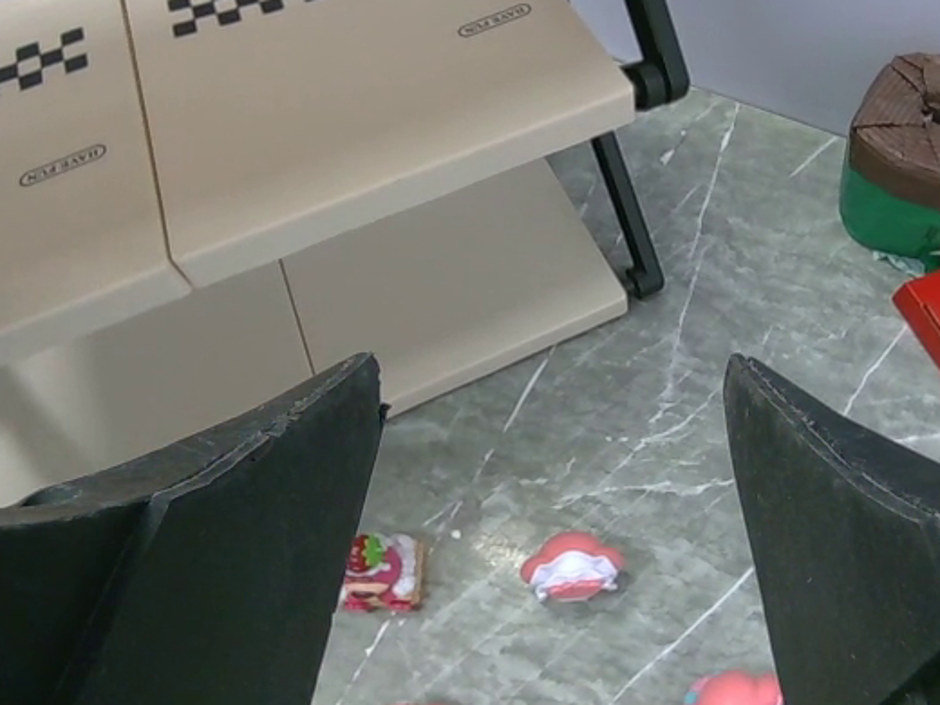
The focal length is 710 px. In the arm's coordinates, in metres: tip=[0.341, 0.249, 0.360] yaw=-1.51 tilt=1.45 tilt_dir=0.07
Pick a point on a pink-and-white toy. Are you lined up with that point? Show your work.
Pink-and-white toy: at (575, 566)
Going straight down, the gripper lands at: (602, 613)
Error right in the image ≈ -0.013 m
Error up in the image ≈ 0.017 m
Image right, in the arm's axes = (cos(yaw), sin(yaw)) = (cos(-1.51), sin(-1.51)) = (0.061, -0.998)
Image up, in the arm's axes = (-sin(yaw), cos(yaw)) = (0.998, 0.061)
Move = error right × image right + error up × image up = -0.013 × (0.061, -0.998) + 0.017 × (0.998, 0.061) = (0.016, 0.014) m
Goal = tip + move = (0.341, 0.249) + (0.016, 0.014) = (0.357, 0.263) m
Distance to move = √(0.016² + 0.014²) = 0.021 m
Lined up (within 0.02 m)? 0.021 ≥ 0.02, so no
